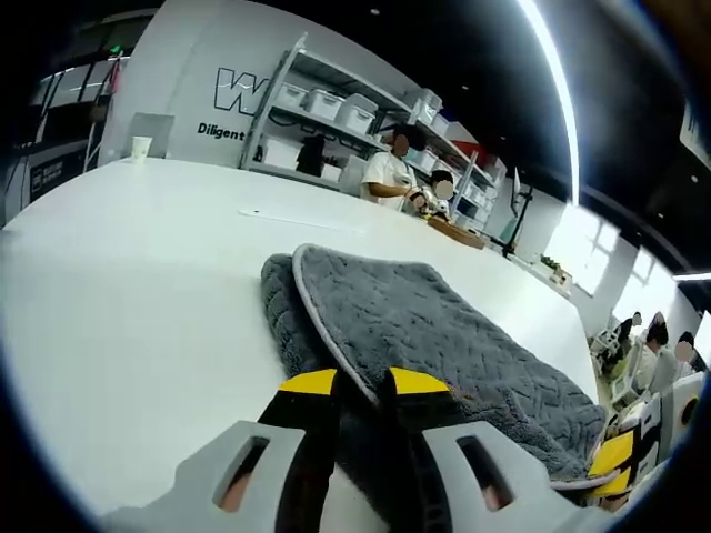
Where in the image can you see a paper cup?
(140, 147)

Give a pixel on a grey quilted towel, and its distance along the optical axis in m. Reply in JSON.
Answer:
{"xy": [444, 333], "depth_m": 0.195}

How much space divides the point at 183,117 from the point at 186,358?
259.1 cm

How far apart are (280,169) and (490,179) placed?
368.7 centimetres

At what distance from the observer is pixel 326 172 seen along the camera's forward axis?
2.37m

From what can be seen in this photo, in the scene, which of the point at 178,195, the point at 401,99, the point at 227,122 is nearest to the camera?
the point at 178,195

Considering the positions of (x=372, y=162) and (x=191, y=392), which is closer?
(x=191, y=392)

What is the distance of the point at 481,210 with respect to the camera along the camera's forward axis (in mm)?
4155

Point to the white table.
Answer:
(133, 278)

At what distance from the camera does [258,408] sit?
0.315 ft

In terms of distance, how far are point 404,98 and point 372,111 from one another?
91.9 cm

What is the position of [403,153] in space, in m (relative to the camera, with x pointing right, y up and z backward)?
(0.315, 0.807, -1.527)

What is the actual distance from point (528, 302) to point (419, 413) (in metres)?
0.67

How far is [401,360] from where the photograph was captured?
0.465 feet

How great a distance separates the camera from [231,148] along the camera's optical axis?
6.443 feet

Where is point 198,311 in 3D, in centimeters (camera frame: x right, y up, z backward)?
(-11.3, -3.1, -13.4)

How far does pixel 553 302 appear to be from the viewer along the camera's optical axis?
30.81 inches

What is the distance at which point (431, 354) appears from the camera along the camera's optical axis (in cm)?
15.9

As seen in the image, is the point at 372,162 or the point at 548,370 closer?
the point at 548,370

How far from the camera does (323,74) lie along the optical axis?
5.762ft
